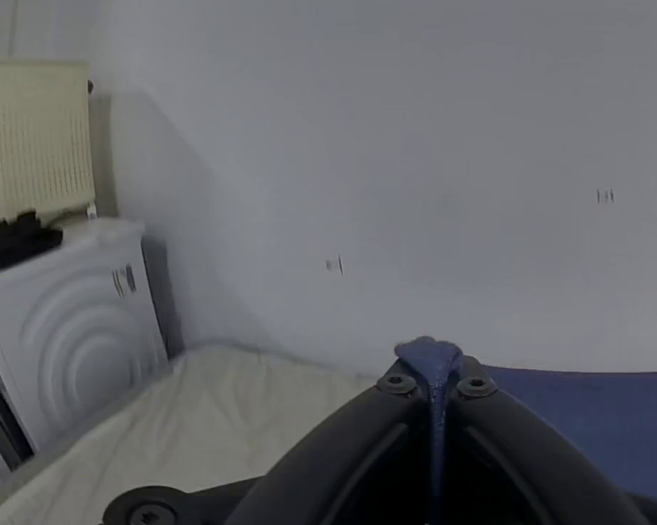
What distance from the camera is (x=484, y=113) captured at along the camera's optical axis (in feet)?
2.518

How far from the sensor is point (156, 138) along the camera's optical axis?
1.222 m

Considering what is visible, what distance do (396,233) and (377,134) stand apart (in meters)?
0.237

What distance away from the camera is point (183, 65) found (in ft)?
3.564

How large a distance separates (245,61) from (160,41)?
14.51 inches

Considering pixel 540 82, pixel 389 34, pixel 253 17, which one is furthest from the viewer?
pixel 253 17

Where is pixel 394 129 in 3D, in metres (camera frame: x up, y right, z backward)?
(0.298, 0.141, -0.868)

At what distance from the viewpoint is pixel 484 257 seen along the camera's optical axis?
34.39 inches

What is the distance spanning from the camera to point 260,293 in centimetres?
120.3

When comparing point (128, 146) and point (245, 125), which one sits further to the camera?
point (128, 146)

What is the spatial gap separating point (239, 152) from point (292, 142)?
6.89 inches

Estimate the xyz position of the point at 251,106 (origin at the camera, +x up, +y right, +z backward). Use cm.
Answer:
(39.7, -21.8, -102.0)

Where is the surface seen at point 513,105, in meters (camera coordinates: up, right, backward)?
(0.324, 0.379, -0.734)

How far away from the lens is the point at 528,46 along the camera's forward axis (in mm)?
677

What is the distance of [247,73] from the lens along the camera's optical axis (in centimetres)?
99.4

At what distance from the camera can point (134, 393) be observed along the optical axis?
95.2cm

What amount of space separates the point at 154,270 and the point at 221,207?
0.442 meters

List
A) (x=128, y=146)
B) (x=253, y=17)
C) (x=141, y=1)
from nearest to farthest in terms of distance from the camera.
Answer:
(x=253, y=17) → (x=141, y=1) → (x=128, y=146)

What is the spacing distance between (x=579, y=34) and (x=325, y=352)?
1.037 meters

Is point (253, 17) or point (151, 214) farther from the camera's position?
point (151, 214)

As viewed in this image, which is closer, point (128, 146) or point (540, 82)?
point (540, 82)

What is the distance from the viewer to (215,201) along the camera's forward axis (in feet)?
3.853

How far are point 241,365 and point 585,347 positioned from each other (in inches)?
34.12
